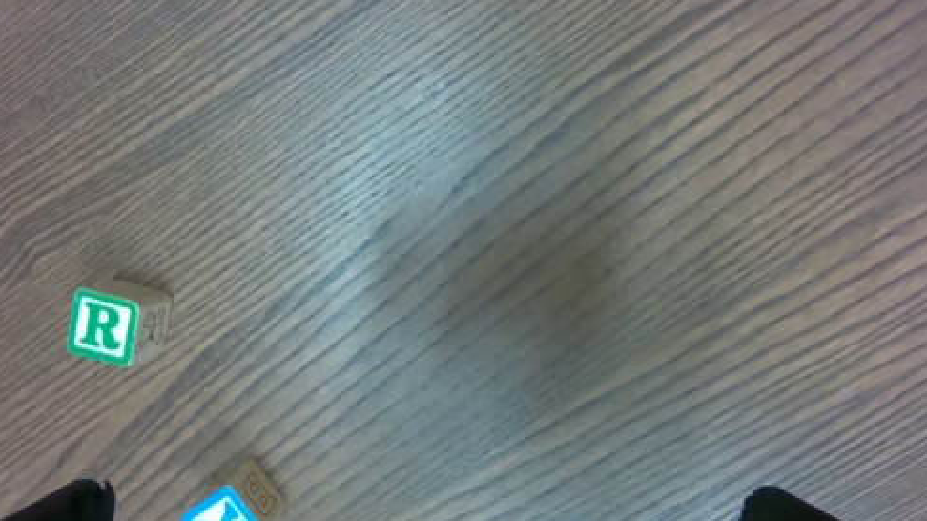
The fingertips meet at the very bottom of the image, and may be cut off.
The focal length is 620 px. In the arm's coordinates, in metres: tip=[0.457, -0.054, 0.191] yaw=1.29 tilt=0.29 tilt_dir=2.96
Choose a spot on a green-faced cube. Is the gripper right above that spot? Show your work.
Green-faced cube: pixel (119, 310)
Where the gripper would land: (457, 306)
Gap right in the picture: about -0.146 m
Gap up in the picture: about 0.002 m
Picture right, in the arm's axes = (cos(yaw), sin(yaw)) = (cos(1.29), sin(1.29)) = (0.277, 0.961)
Picture up, in the arm's axes = (-sin(yaw), cos(yaw)) = (-0.961, 0.277)
Move = gap right * picture right + gap up * picture up = -0.146 * (0.277, 0.961) + 0.002 * (-0.961, 0.277) = (-0.042, -0.140) m
New position = tip + move = (0.457, -0.054) + (-0.042, -0.140) = (0.415, -0.194) m
Distance to move = sqrt((-0.042)^2 + (-0.140)^2) = 0.146 m
Lined up (within 0.02 m)? 0.146 >= 0.02, so no
